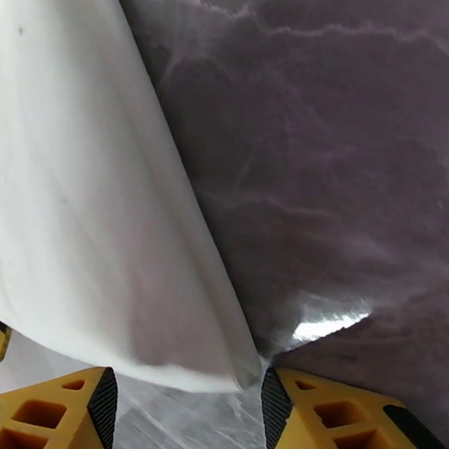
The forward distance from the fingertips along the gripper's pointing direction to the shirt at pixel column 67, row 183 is 2.2cm.
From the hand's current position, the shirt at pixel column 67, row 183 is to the left.
